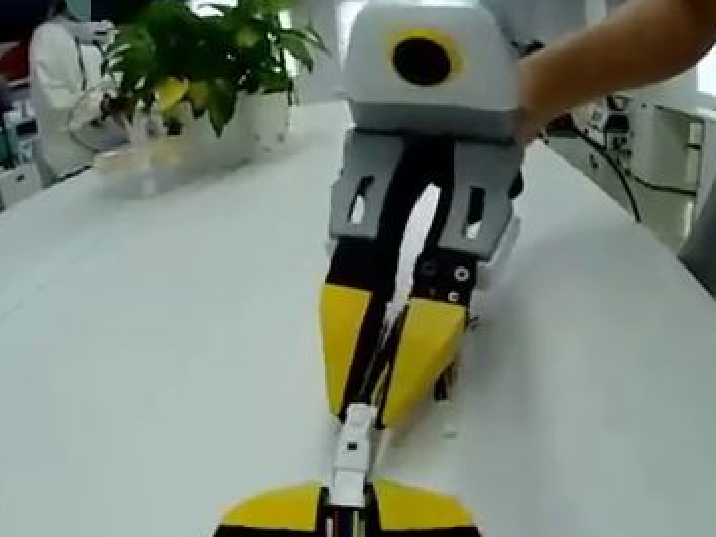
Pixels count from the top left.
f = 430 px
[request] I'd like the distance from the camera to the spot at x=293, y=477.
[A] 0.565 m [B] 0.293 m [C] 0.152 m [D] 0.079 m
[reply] [C] 0.152 m
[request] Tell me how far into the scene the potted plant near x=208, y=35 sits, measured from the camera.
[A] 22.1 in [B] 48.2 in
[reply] [A] 22.1 in
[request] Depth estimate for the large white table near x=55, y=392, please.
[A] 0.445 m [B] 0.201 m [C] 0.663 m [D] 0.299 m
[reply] [B] 0.201 m
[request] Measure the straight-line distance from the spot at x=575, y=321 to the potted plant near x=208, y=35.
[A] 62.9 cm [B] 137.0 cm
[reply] [A] 62.9 cm
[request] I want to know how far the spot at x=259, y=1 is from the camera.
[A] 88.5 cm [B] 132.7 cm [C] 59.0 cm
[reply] [C] 59.0 cm
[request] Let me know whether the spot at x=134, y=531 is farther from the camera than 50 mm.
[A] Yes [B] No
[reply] [A] Yes
